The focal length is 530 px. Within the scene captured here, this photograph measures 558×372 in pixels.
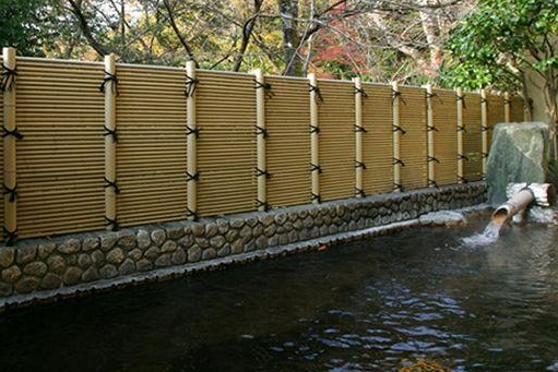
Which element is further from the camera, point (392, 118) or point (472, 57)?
point (472, 57)

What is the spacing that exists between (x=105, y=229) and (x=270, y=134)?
122 inches

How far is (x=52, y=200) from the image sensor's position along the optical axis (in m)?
5.63

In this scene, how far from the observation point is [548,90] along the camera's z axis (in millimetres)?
13983

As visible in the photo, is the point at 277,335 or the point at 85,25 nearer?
the point at 277,335

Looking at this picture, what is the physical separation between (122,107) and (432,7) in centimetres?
545

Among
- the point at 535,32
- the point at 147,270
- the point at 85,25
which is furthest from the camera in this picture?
the point at 535,32

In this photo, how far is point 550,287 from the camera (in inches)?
279

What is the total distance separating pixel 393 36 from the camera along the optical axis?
13.0 m

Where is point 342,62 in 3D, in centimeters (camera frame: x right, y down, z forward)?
(178, -364, 1562)

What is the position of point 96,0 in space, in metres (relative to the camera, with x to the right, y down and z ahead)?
(-4.42, -4.51, 11.94)

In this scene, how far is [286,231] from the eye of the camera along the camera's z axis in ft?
27.5

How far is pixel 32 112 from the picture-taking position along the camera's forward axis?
5.35 metres

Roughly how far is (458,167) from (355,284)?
6.81 meters

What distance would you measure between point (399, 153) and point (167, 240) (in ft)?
18.9

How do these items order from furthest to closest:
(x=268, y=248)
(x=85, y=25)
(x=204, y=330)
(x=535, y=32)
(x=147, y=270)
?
(x=535, y=32), (x=85, y=25), (x=268, y=248), (x=147, y=270), (x=204, y=330)

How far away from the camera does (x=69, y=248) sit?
5.69 m

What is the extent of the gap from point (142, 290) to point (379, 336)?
2632 millimetres

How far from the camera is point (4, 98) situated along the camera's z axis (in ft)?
16.7

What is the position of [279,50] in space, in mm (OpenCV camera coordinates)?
(-35, -3453, 13277)

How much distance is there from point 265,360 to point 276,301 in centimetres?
147

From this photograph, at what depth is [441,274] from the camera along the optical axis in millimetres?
7518

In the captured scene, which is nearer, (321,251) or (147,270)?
(147,270)
